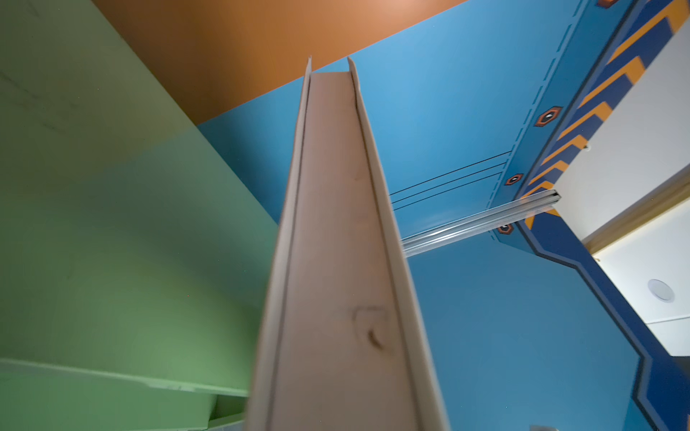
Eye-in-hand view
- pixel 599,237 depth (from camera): 183.0 cm
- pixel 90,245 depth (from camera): 11.9 cm
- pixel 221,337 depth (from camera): 18.4 cm
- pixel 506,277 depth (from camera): 67.4 cm
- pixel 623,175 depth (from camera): 153.9 cm
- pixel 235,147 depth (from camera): 36.9 cm
